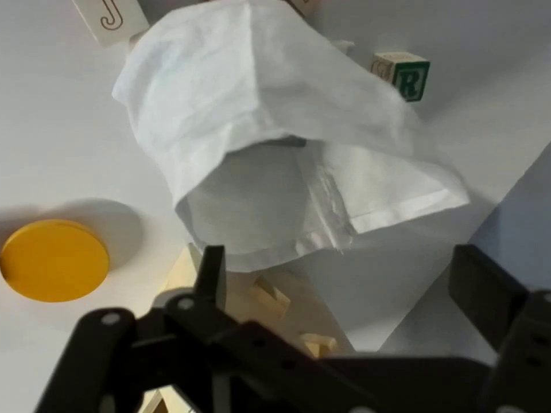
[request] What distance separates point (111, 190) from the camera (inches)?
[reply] 12.1 in.
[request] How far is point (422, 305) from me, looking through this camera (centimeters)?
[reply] The camera is 50.7 cm from point (422, 305).
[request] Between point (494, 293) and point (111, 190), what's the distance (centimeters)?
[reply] roughly 26.0 cm
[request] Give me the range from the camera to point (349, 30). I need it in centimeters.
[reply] 30.4 cm or so.
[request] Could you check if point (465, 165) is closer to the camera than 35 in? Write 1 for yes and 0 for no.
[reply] 1
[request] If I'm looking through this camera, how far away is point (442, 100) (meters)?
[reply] It's roughly 0.366 m from the lens.
